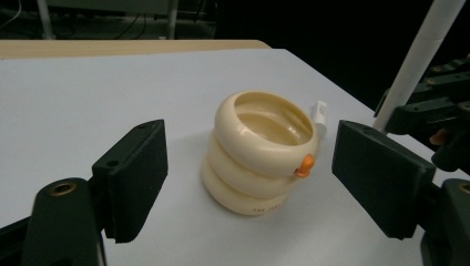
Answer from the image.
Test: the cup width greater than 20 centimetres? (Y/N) N
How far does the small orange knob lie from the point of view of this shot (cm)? 19.9 centimetres
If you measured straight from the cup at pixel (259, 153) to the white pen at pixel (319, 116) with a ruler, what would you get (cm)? 24.5 centimetres
